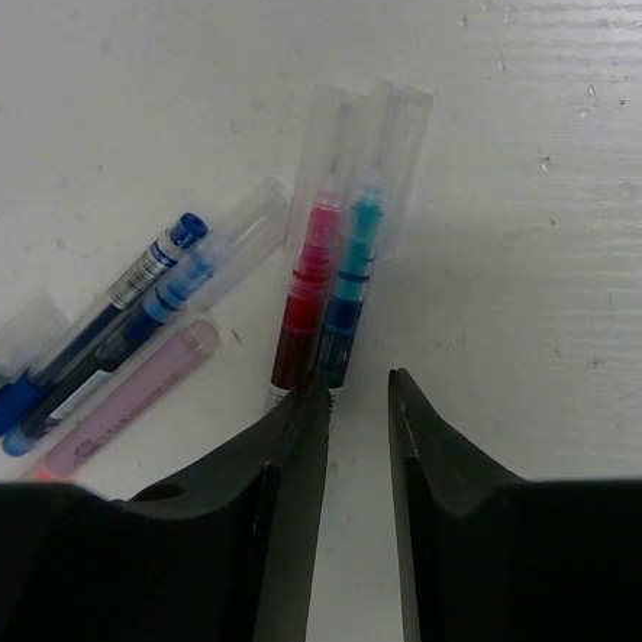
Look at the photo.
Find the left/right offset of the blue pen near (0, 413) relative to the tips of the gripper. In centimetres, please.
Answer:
Something like 12.4 cm left.
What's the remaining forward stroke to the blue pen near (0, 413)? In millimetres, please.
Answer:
I'd say 16 mm.
